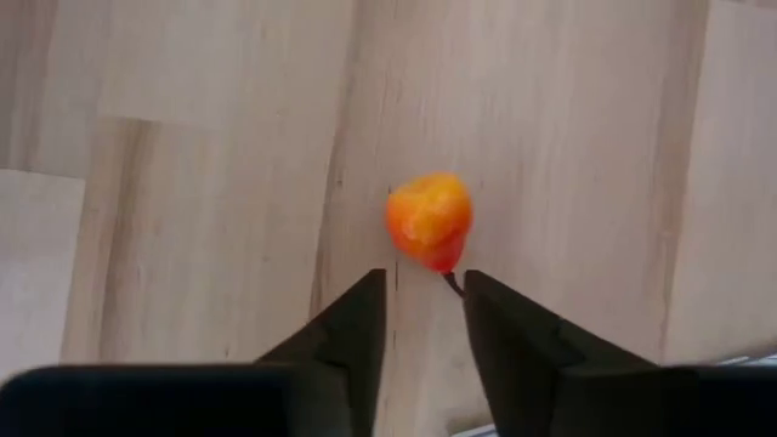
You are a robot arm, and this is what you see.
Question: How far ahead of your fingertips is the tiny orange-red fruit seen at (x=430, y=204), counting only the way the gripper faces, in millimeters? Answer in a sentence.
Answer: Only counting the approach direction, the tiny orange-red fruit seen at (x=430, y=204) is forward of the fingertip plane by 24 mm.

